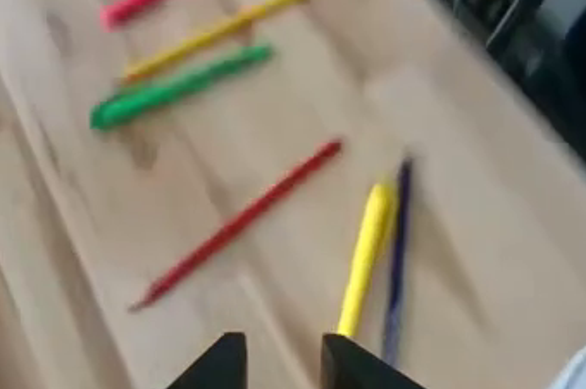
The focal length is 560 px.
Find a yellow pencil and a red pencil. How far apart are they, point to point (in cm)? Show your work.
Yellow pencil: at (228, 26), depth ≈ 41.3 cm
Red pencil: at (228, 233), depth ≈ 34.8 cm
Difference across the image ≈ 15.7 cm
Depth difference = 41.3 - 34.8 = 6.5 cm
Distance = √(difference across the image² + depth difference²) = √(15.7² + 6.5²) = 17.0 cm
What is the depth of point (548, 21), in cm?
37.1
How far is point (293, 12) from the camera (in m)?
0.423
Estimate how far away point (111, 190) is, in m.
0.361
